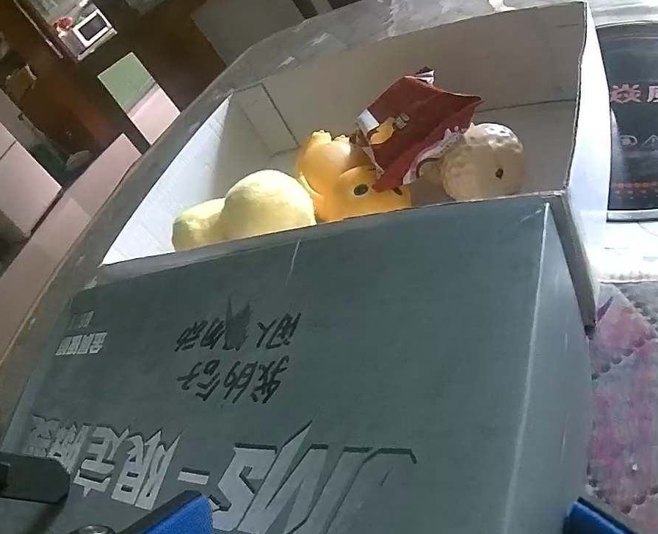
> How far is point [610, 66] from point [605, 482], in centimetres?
29.5 centimetres.
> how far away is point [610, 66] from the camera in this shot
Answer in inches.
12.9 inches.
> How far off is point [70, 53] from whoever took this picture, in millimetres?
3802 millimetres.
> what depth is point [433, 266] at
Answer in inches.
5.9 inches.
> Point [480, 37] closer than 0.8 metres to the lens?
Yes.
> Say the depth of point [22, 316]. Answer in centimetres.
265.6 centimetres.
